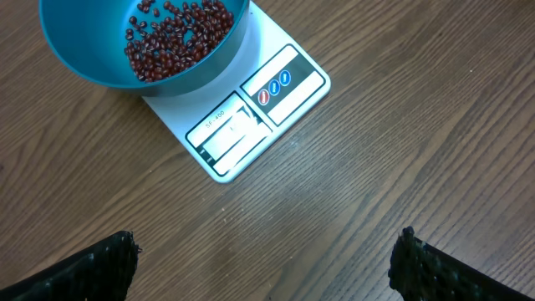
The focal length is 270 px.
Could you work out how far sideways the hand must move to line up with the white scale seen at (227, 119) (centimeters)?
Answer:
3.9 cm to the left
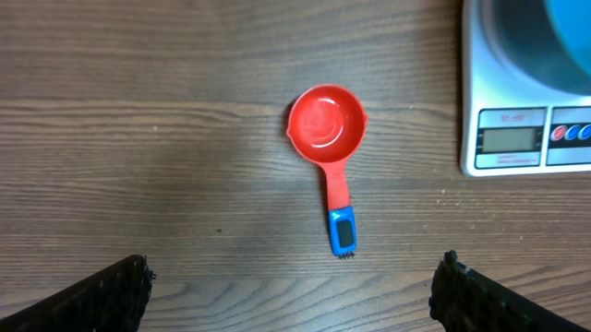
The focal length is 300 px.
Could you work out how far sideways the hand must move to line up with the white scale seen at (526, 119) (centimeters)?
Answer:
21.1 cm to the right
